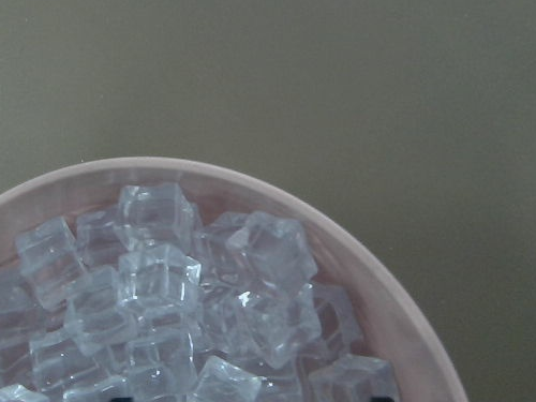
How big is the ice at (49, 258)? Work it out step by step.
True size ≈ 2.9 cm
Endpoints: (34, 229), (68, 295)
Size in the image = √((68 - 34)² + (295 - 229)²) = 74 px
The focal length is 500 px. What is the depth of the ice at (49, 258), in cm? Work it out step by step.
Depth = focal length × true size / size in the image = 500 × 2.9 / 74 = 19.6 cm
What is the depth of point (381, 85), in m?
0.244
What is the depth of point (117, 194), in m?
0.187
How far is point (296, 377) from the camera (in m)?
0.185
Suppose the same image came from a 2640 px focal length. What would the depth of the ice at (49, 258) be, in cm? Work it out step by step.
Depth = focal length × true size / size in the image = 2640 × 2.9 / 74 = 103.5 cm
